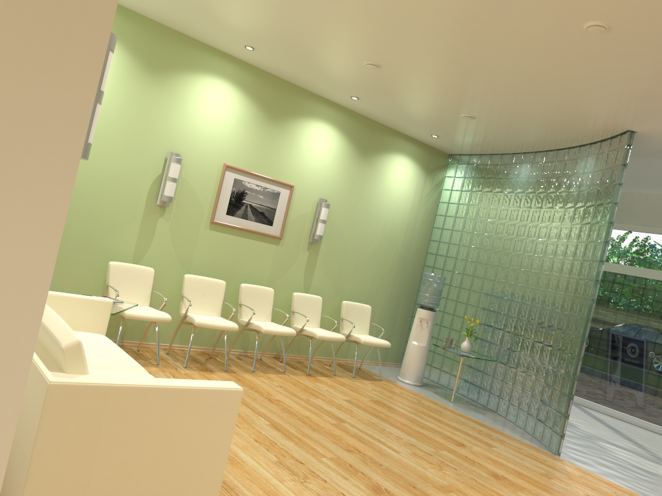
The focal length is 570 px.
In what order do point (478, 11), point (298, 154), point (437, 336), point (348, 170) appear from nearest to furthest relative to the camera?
point (478, 11), point (298, 154), point (348, 170), point (437, 336)

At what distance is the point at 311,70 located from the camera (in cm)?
624

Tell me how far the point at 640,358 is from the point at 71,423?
8652 millimetres

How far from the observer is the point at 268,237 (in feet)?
23.0

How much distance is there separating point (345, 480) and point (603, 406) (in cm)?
666

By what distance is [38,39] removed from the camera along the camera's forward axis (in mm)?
1619

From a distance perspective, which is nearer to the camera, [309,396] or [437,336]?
[309,396]

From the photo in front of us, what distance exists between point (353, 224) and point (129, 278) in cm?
315

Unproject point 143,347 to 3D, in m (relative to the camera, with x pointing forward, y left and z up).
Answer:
(6.19, 2.02, -1.08)

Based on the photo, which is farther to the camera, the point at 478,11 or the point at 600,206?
the point at 600,206

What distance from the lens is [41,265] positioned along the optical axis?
170 cm

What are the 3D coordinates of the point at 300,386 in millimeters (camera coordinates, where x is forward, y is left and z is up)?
(6113, 321, -1478)

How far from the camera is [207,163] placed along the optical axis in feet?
21.0

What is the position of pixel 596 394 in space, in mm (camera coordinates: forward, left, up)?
(9076, -4201, -2318)

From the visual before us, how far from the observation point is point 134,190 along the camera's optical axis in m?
5.93

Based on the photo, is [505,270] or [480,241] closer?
[505,270]

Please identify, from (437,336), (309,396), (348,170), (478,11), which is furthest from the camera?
(437,336)

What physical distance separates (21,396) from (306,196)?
5.70 m

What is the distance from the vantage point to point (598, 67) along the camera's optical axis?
14.7 ft

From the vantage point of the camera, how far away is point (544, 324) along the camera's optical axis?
6.60m

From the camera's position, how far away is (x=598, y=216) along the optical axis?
6.02 meters

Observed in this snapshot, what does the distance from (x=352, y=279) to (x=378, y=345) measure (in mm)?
1067

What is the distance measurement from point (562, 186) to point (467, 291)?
196 centimetres
